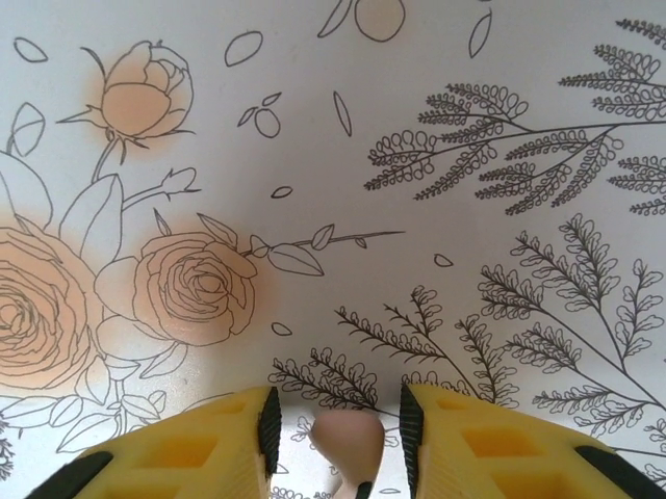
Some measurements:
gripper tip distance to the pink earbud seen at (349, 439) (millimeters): 8
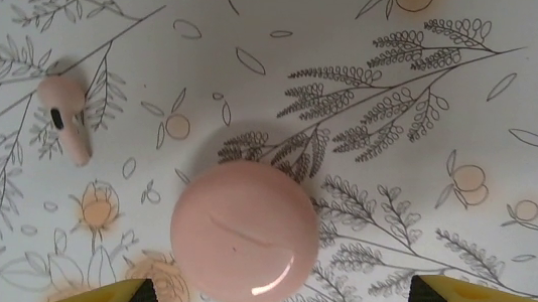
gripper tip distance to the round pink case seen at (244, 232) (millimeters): 30
